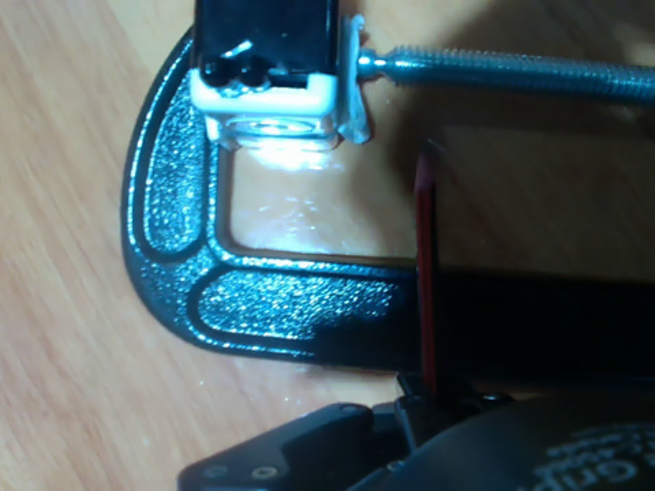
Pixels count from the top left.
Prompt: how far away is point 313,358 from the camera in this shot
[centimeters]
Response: Around 25.7 cm.

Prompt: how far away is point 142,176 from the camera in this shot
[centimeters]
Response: Around 25.4 cm.

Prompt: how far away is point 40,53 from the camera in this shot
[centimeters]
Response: Around 27.3 cm.

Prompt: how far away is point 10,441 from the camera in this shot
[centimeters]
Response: Around 27.6 cm.

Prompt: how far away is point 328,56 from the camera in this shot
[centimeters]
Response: Around 18.4 cm.

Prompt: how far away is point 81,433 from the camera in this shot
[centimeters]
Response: Around 27.5 cm.

